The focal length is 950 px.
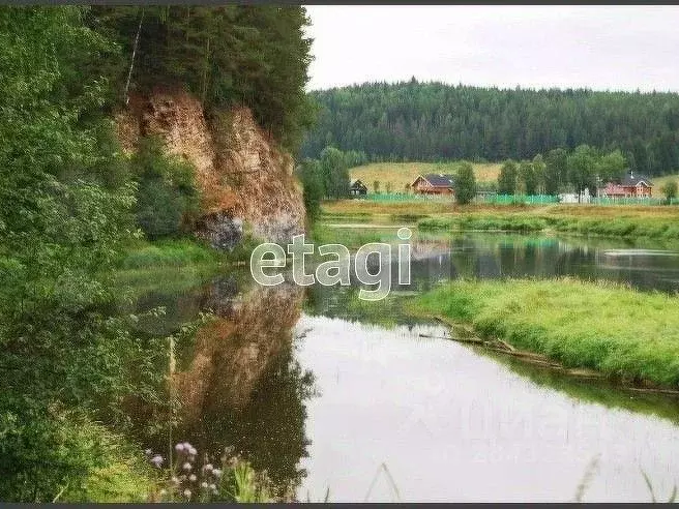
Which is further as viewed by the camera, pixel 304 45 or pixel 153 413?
pixel 304 45

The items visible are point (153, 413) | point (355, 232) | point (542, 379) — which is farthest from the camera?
point (355, 232)

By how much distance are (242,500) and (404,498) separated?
5.65 m

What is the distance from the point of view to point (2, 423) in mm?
7691

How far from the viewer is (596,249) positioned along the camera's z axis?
59.3m

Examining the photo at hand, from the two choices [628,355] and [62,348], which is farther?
[628,355]

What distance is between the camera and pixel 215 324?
82.9ft

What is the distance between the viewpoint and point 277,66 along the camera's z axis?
4819 centimetres

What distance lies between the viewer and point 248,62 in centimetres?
4496

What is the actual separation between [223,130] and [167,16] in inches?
286

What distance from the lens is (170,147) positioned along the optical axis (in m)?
39.8

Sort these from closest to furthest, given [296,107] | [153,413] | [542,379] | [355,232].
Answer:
[153,413]
[542,379]
[296,107]
[355,232]

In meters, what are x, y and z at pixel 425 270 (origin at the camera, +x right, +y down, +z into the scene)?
(3.77, 0.70, 41.35)

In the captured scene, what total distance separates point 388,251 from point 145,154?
1961cm

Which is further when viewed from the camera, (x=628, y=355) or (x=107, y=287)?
(x=628, y=355)

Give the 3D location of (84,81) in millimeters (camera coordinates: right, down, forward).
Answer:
(-8643, -5873, 31988)

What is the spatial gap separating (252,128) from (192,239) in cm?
869

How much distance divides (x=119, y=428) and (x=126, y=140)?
27.3m

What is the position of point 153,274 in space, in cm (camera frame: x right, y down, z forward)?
(-682, 74, 3466)

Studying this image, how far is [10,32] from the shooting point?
8599 millimetres

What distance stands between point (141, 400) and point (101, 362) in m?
6.81

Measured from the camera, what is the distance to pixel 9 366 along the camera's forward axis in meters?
8.11

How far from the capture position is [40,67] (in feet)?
28.9
